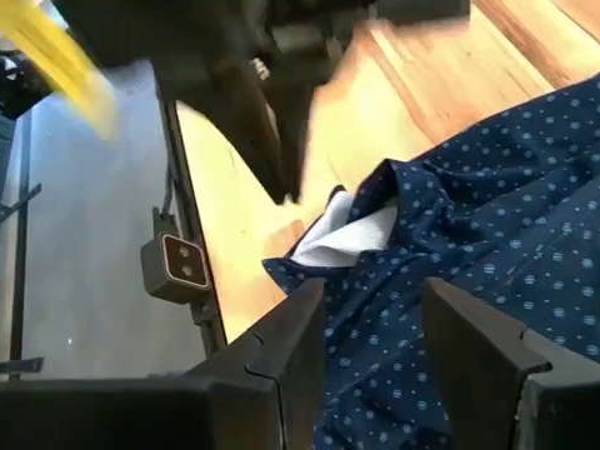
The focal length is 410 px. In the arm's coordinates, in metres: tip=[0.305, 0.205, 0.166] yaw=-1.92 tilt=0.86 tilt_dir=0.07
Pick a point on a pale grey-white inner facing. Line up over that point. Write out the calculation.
Pale grey-white inner facing: pixel (346, 234)
Where the gripper would land: (471, 355)
Offset right in the image ≈ -0.069 m
Offset up in the image ≈ 0.079 m
Image right, in the arm's axes = (cos(yaw), sin(yaw)) = (cos(-1.92), sin(-1.92)) = (-0.342, -0.940)
Image up, in the arm's axes = (-sin(yaw), cos(yaw)) = (0.940, -0.342)
Move = offset right · image right + offset up · image up = -0.069 · (-0.342, -0.940) + 0.079 · (0.940, -0.342) = (0.098, 0.038) m
New position = tip + move = (0.305, 0.205) + (0.098, 0.038) = (0.403, 0.243) m
Distance to move = √(0.098² + 0.038²) = 0.105 m
Lined up to begin with (within 0.02 m)? 0.105 ≥ 0.02, so no
